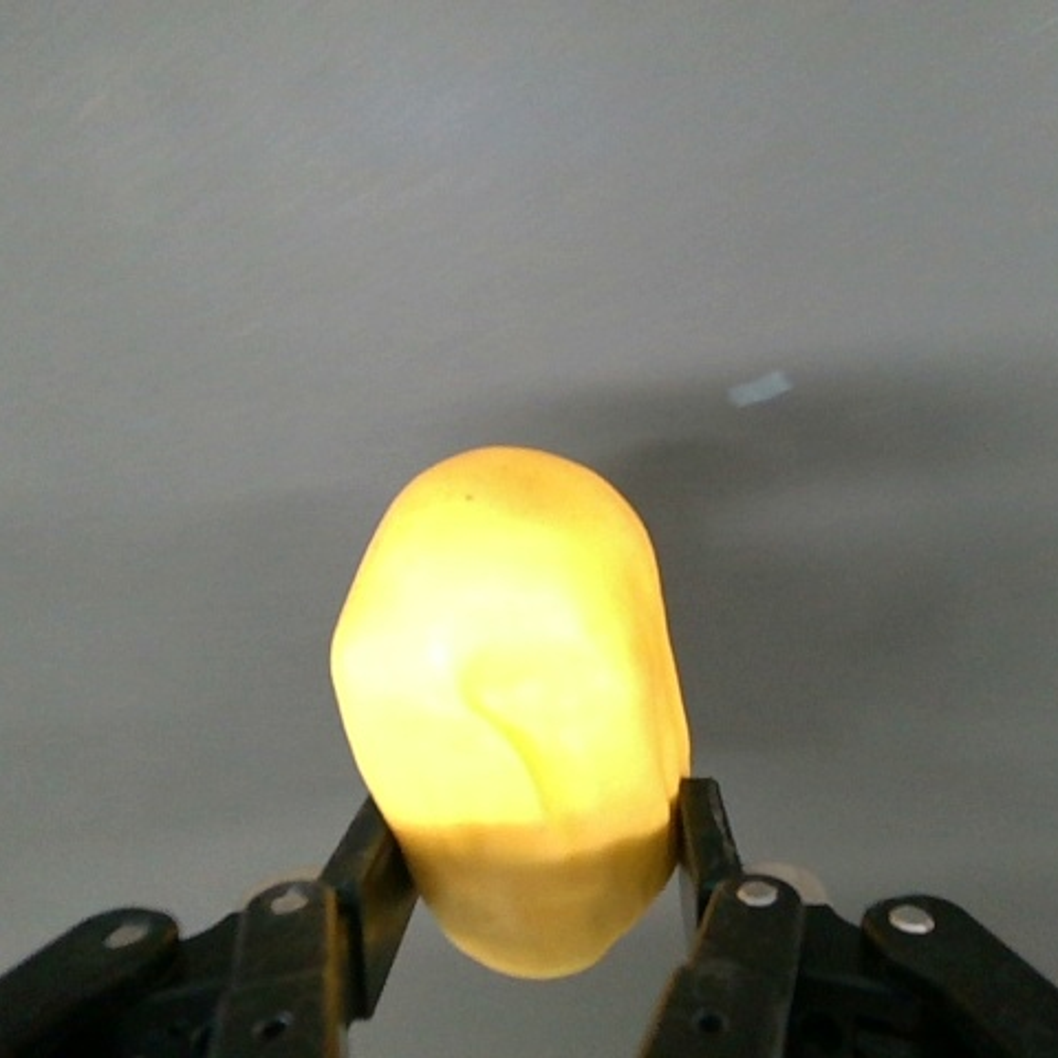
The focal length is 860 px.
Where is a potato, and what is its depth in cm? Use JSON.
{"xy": [503, 673], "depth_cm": 12.3}
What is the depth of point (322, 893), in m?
0.117
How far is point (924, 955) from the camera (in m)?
0.101
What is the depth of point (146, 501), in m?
0.237
